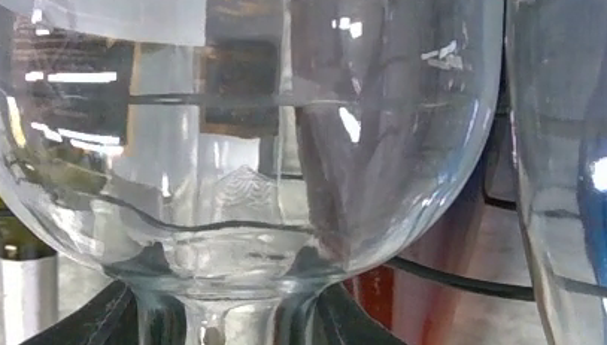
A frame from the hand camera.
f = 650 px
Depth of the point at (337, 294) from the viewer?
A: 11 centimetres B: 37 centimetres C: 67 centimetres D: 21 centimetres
A
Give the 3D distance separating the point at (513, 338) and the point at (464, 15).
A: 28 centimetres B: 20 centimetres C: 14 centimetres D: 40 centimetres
B
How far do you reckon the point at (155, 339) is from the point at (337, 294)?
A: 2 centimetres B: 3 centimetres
B
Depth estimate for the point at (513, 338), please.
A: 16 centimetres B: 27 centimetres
B
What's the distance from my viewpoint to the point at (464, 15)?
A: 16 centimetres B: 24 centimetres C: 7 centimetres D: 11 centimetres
D
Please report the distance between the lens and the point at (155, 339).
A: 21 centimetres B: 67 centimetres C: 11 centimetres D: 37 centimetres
C
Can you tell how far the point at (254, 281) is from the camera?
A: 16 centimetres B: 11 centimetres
B
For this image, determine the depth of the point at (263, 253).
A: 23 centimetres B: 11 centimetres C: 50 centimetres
B
